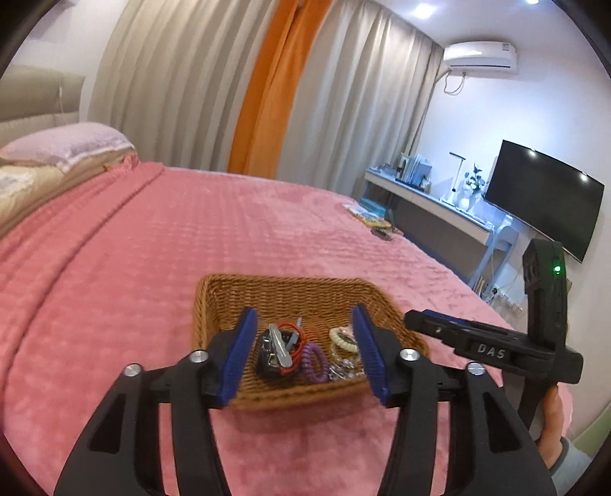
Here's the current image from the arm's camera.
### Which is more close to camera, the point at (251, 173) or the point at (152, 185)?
the point at (152, 185)

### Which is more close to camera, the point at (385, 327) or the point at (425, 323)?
the point at (425, 323)

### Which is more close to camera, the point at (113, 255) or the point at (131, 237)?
the point at (113, 255)

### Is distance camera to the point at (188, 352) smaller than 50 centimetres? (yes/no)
yes

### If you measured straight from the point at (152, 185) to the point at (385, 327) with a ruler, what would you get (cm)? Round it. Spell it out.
ninety-three centimetres

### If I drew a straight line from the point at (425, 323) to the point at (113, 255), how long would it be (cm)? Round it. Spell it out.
fifty-one centimetres

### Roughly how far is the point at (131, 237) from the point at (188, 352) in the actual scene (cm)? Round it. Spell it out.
thirty-three centimetres

